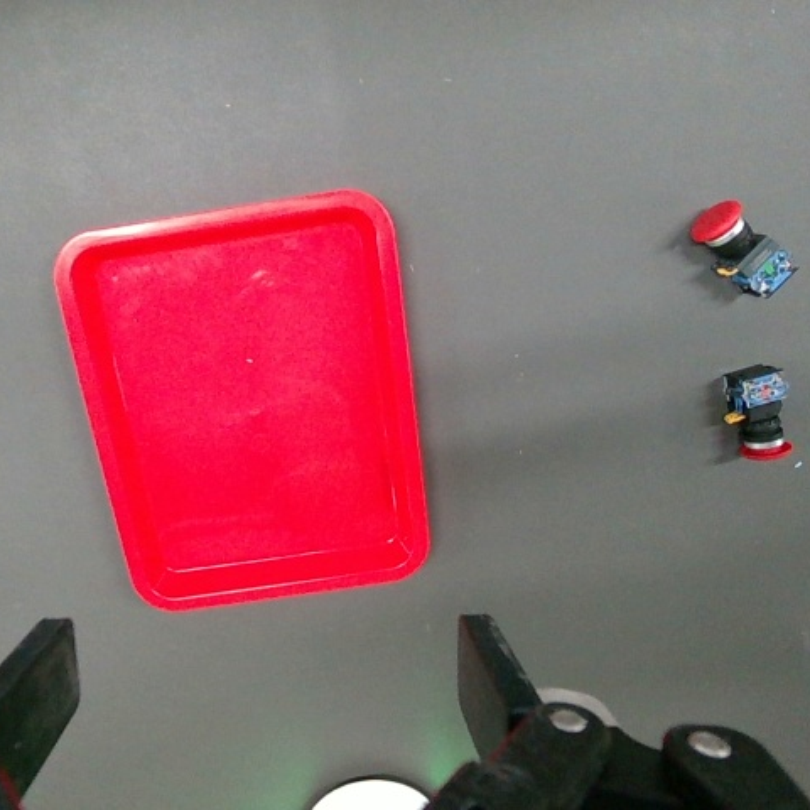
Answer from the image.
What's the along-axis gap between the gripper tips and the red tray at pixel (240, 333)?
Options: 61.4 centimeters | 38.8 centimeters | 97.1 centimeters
38.8 centimeters
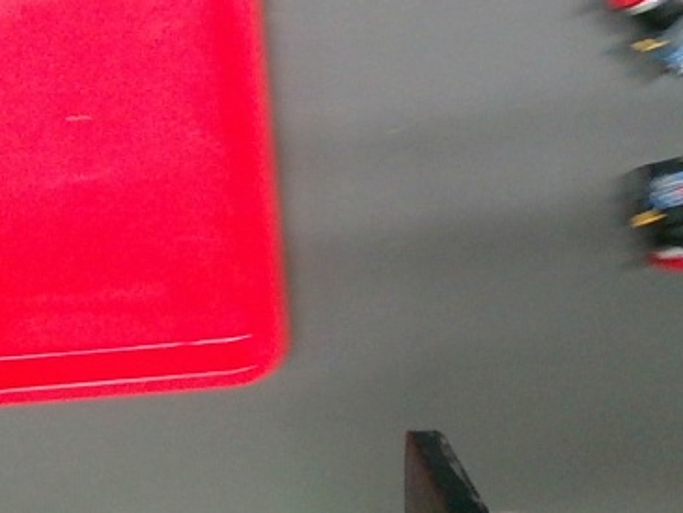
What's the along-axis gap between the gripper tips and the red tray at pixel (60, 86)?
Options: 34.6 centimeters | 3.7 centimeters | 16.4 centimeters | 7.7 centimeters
34.6 centimeters
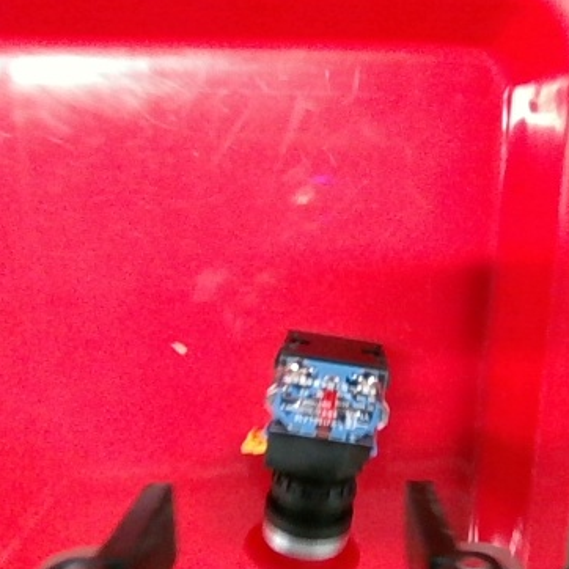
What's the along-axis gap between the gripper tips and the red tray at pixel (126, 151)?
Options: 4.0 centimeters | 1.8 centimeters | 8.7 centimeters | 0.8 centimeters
4.0 centimeters
